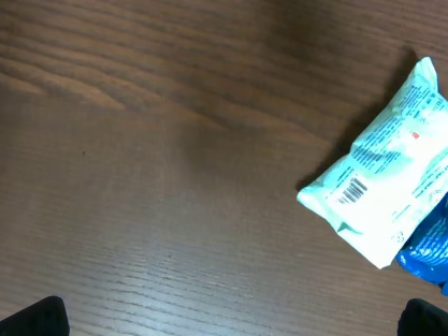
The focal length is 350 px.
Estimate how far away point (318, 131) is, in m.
0.266
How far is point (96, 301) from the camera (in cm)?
25.8
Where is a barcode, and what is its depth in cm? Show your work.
Location: (356, 189)
Edges: (344, 203), (360, 183)
Apparent size = √((360 − 344)² + (203 − 183)²) = 26 px
Real size ≈ 1.7 cm
Distance = focal length × real size ÷ apparent size = 350 × 1.7 ÷ 26 = 22.9 cm
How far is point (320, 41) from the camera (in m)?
0.266
